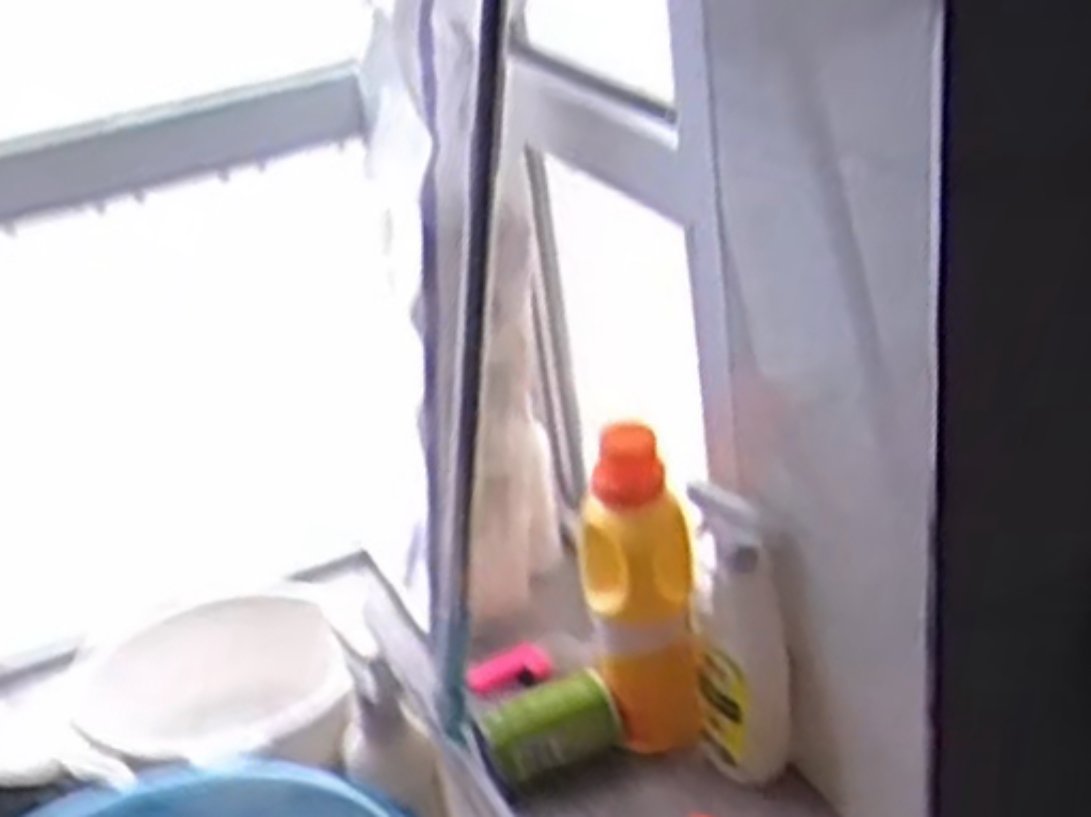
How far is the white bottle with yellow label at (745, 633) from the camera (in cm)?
120.5
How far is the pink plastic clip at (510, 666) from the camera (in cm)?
140.0
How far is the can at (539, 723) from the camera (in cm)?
127.2
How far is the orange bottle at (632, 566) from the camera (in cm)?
125.1
